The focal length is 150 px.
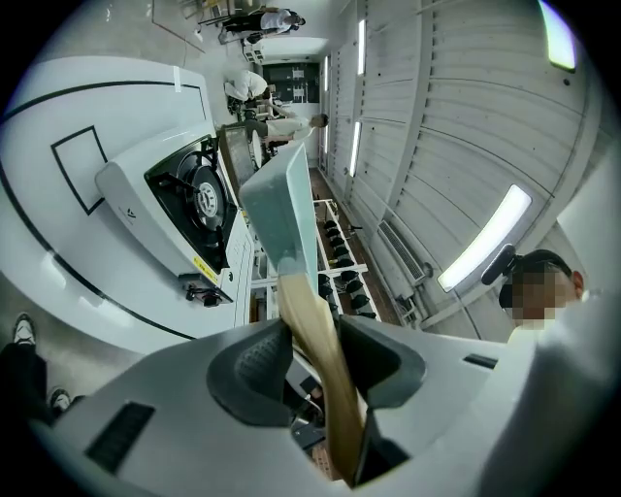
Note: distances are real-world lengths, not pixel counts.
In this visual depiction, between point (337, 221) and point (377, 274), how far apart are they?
1.30 meters

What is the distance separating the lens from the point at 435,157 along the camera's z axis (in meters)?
1.46

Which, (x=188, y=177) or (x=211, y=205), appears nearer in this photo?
(x=188, y=177)

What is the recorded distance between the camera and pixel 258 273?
1.97 m

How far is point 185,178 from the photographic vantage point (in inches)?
6.89

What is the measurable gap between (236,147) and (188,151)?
1053 mm

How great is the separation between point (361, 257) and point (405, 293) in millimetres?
1183

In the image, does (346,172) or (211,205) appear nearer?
(211,205)

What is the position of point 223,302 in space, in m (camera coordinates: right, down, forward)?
(-0.209, 0.130, 0.300)

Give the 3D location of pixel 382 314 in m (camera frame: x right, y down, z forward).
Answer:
(1.175, 1.145, 2.194)

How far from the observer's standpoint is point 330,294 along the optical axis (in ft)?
6.04

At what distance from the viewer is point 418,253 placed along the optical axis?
2089 mm

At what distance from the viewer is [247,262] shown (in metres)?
0.67

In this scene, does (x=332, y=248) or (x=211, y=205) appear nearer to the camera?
(x=211, y=205)

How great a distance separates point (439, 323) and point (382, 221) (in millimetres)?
1997

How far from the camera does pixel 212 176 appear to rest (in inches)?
9.83

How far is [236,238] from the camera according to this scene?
1.203 ft
